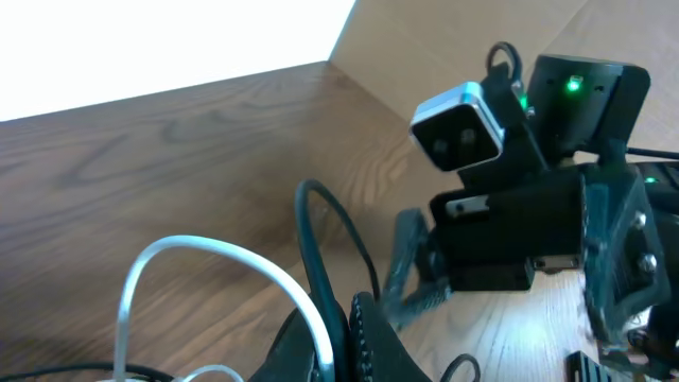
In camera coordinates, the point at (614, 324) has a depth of 12.2 cm.
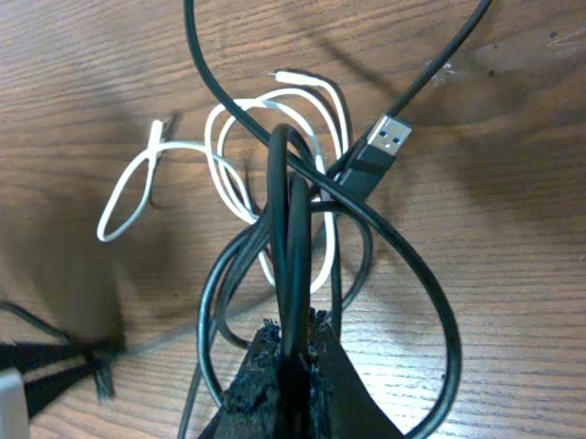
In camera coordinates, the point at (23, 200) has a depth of 33.0 cm.
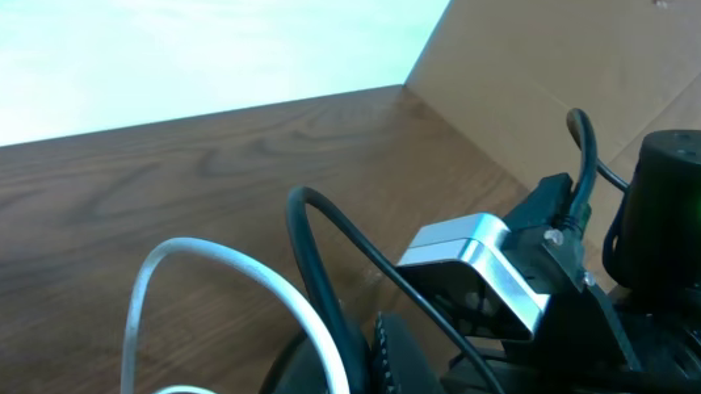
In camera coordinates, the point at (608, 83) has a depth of 69.6 cm.
